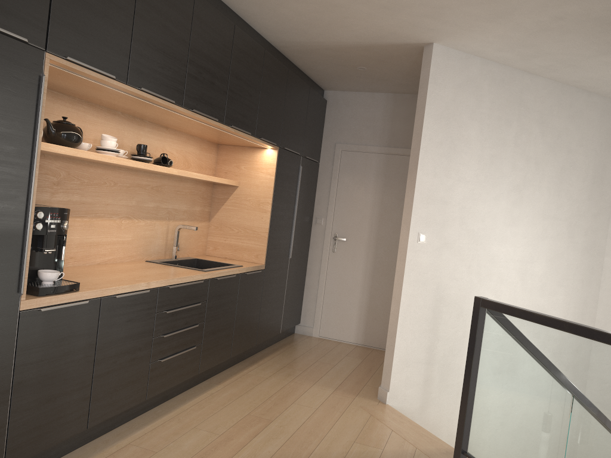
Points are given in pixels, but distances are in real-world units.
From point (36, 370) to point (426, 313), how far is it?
2.72 metres

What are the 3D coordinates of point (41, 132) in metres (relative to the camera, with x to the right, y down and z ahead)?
(-1.11, -0.40, 2.22)

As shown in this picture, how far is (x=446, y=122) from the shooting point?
398cm

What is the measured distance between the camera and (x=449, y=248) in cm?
410

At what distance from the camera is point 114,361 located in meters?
2.87

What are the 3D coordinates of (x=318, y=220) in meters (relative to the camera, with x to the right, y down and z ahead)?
(0.15, -0.09, 5.81)

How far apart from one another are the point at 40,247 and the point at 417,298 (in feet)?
8.62

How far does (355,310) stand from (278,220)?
147 cm

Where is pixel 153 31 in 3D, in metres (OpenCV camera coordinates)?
(-0.82, -1.05, 2.83)

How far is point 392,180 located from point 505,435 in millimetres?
3218

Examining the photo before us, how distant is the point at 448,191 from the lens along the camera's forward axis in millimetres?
4044

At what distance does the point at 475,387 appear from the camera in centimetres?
300

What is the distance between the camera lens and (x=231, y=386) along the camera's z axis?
3.96m

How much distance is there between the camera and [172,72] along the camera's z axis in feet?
9.96

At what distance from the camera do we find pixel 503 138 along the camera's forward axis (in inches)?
167

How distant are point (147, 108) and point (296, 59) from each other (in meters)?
1.92

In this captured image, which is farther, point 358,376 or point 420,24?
point 358,376

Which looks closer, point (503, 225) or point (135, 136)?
point (135, 136)

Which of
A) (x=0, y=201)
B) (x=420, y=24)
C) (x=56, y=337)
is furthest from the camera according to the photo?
(x=420, y=24)

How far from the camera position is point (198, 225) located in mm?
4699

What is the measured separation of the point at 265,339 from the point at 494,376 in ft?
8.26

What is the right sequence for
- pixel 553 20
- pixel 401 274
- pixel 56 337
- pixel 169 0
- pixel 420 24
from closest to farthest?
pixel 56 337
pixel 169 0
pixel 553 20
pixel 420 24
pixel 401 274
